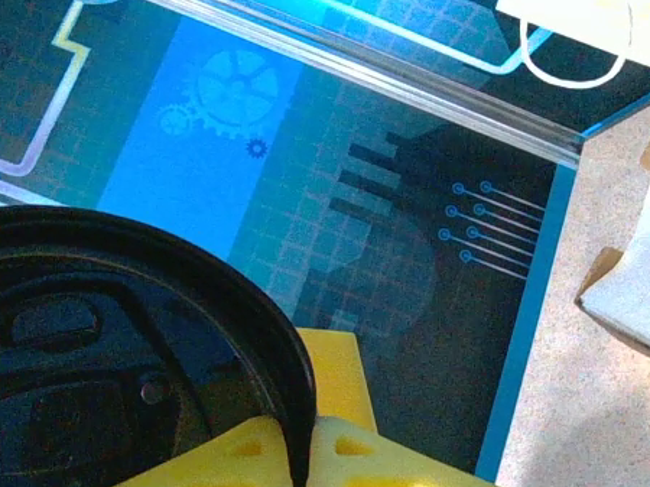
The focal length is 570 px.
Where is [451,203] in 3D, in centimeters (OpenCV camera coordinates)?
(18.4, -5.9, 84.0)

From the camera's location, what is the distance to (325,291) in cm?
78.2

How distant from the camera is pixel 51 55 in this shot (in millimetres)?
765

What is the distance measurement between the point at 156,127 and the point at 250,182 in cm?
15.2

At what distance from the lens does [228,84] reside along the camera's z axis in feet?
2.657

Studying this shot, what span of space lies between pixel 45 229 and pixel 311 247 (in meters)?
0.704

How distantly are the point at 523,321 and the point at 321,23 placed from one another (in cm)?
50.7

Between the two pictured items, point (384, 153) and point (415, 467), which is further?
point (384, 153)

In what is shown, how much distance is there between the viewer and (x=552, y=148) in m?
0.853

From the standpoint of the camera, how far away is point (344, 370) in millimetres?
133

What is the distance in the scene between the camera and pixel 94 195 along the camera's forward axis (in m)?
0.746

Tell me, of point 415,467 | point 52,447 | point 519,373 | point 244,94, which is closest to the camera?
point 415,467

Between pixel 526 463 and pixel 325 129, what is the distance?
504 mm

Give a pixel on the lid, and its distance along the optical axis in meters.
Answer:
[45,393], 0.096 meters

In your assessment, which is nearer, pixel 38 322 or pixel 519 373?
pixel 38 322

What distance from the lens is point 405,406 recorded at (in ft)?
2.538

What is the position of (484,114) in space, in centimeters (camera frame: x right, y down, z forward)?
(23.3, -18.8, 83.9)

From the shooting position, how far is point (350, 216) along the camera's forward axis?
2.651 feet
